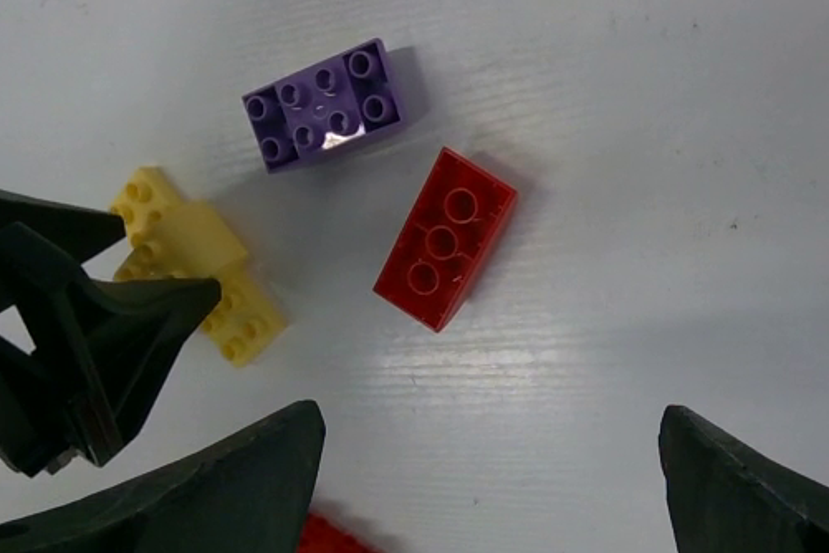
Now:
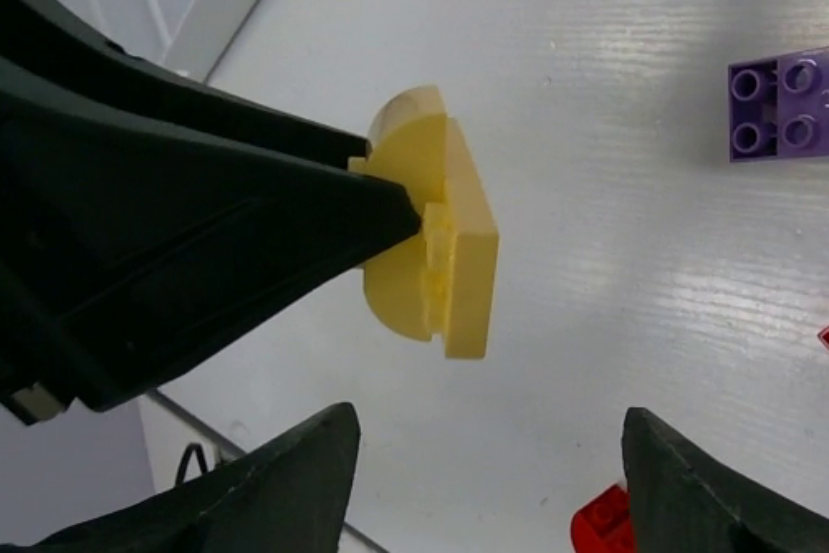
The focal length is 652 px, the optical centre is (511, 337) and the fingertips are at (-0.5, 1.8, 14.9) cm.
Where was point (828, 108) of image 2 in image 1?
[318, 113]
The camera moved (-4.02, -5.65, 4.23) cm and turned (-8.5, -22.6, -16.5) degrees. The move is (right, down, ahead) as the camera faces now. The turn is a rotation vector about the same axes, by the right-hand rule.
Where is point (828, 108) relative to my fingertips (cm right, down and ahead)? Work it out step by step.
Same point in image 1: (318, 113)
Lens distortion: small
Without the rotation = (318, 113) rotated by (8.5, 22.6, 16.5) degrees = (663, -8)
Disparity in x = 663 - 828 = -165 px
Pixels from centre = 663 - 511 = 152 px
Depth = (focal length · move right - pixels from centre · move ahead) / disparity = (652 · (-4.02) - 152 · 4.23) / (-165) = (-2621.04 - 642.96) / (-165) = -3264 / (-165) = 19.8 cm
Right of the camera = (x - centre x) · depth / focal length = (828 - 511) · 19.8 / 652 = 9.6 cm
Down from the camera = (y - centre y) · depth / focal length = (108 - 337) · 19.8 / 652 = -7.0 cm
From the fingertips = (right, down, depth) - fingertips = (9.6, -7.0, 19.8) - (-0.5, 1.8, 14.9) = (10.1, -8.8, 4.9) cm
If I closed now, would that point be between the fingertips? no
